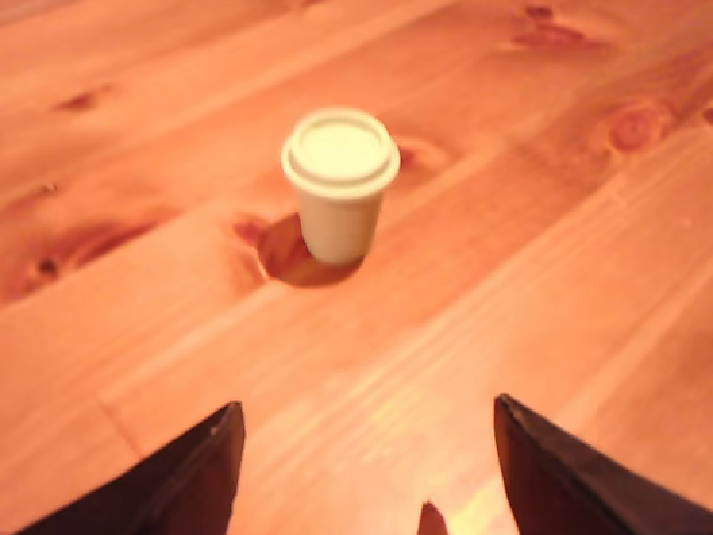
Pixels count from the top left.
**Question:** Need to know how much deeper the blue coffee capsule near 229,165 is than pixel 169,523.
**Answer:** I can't spot any blue coffee capsule.

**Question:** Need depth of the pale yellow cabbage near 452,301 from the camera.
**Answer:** I don't see a pale yellow cabbage.

